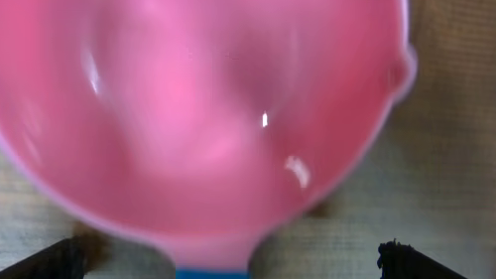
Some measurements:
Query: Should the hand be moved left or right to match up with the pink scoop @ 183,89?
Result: left
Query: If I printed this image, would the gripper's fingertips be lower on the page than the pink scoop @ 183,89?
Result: yes
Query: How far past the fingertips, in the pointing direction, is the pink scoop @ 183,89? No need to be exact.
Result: 2 cm
